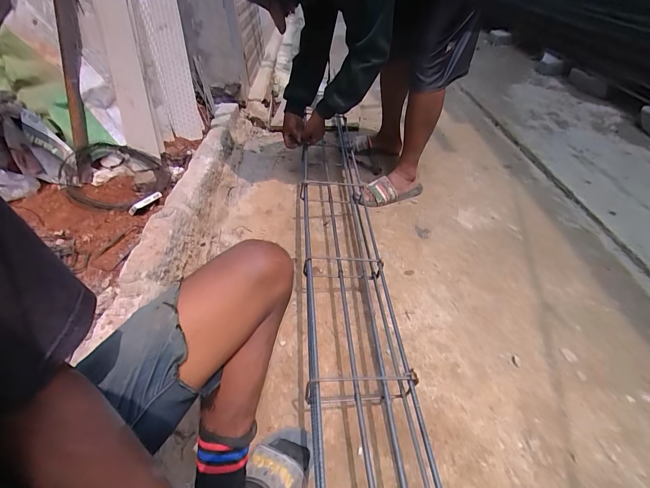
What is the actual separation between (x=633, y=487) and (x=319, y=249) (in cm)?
85.4

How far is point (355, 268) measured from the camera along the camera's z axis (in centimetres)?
98.4

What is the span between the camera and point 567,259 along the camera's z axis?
98.5 centimetres

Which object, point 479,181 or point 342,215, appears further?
point 479,181

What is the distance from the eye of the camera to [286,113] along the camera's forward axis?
1.312m

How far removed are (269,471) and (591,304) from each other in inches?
33.98

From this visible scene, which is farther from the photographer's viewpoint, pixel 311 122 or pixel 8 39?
pixel 8 39

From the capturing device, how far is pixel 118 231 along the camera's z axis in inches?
36.52

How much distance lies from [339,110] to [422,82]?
266 millimetres

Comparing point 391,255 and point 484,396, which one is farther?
point 391,255

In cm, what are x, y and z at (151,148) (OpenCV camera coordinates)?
(-65.2, -35.7, 126.8)

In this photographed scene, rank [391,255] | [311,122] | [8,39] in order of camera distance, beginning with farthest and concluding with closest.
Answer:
[8,39]
[311,122]
[391,255]

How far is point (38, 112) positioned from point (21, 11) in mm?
507

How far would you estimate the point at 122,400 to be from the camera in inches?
14.41

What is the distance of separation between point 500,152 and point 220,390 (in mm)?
1482

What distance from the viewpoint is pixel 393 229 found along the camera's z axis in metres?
1.098

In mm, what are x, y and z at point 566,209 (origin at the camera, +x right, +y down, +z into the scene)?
(836, -121, 1173)

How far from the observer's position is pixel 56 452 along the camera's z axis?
286 millimetres

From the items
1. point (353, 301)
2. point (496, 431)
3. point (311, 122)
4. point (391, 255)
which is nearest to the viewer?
point (496, 431)

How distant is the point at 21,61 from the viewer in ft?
4.131

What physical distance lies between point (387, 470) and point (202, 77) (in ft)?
5.590

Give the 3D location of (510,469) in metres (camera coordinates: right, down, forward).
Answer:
(0.335, 0.406, 0.609)

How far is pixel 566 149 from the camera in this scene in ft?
4.837
